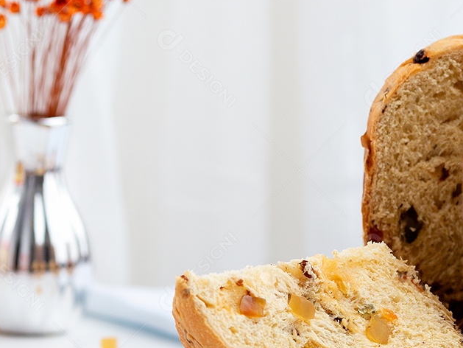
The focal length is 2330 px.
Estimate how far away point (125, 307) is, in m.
1.216
